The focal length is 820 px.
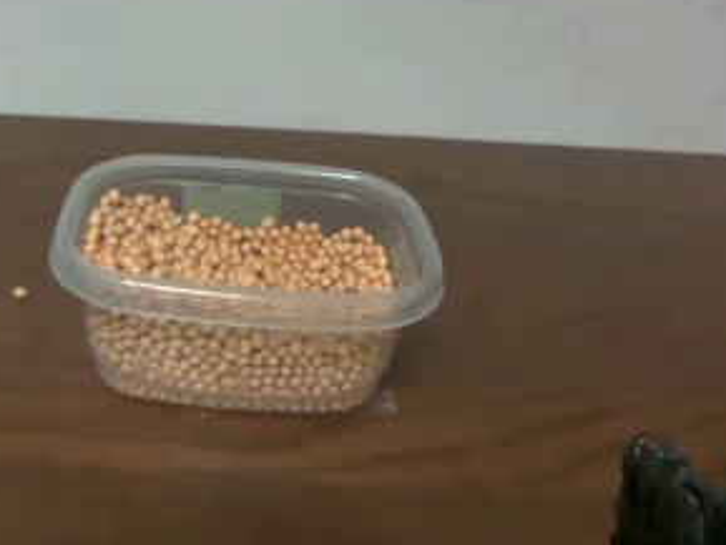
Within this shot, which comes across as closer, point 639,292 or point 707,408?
point 707,408

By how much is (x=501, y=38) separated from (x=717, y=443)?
0.333 meters

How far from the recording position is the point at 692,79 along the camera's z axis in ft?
2.172

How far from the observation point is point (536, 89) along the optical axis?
2.100 feet

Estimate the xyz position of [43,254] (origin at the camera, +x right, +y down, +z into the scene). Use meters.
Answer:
(-0.175, -0.009, 0.425)

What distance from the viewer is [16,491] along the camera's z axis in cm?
28.9

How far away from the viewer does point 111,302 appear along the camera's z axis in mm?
291

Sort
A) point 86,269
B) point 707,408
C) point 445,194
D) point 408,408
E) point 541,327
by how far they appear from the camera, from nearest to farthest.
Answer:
1. point 86,269
2. point 408,408
3. point 707,408
4. point 541,327
5. point 445,194

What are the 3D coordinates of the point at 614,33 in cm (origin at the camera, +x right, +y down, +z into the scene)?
(17.6, -17.2, 62.9)

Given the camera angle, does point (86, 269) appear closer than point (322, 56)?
Yes

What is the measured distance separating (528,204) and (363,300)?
0.931 feet

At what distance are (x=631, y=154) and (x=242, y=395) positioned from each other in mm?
437

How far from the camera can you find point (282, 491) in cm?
31.8

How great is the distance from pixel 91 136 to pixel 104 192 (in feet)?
0.736

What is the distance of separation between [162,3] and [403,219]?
28.4 centimetres

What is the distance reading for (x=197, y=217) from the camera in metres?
0.379

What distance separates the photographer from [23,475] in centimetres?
29.7

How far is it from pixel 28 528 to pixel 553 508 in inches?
7.86

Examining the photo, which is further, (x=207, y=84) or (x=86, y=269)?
(x=207, y=84)

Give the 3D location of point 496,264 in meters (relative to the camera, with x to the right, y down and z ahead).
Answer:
(0.073, -0.005, 0.493)

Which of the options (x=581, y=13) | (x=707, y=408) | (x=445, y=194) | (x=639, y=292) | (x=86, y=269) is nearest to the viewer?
(x=86, y=269)

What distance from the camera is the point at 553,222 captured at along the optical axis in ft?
1.811

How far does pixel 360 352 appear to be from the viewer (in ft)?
1.088
